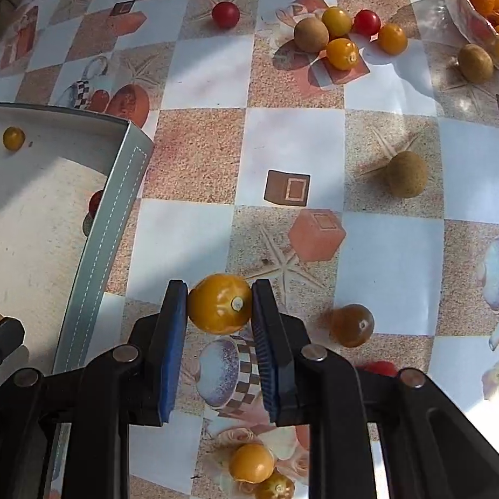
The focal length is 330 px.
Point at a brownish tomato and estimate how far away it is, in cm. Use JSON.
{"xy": [354, 326], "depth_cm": 14.5}
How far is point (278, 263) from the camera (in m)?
0.183
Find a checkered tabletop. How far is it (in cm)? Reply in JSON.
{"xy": [295, 140], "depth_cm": 19.8}
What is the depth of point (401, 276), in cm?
16.1
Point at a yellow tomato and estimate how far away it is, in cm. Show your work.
Pixel: (219, 304)
Edges: (219, 273), (219, 335)
Apparent span = 335 - 273 = 62 px
Actual span: about 2.3 cm
Depth = focal length * actual span / apparent span = 330 * 2.3 / 62 = 12.2 cm
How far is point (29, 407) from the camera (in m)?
0.053
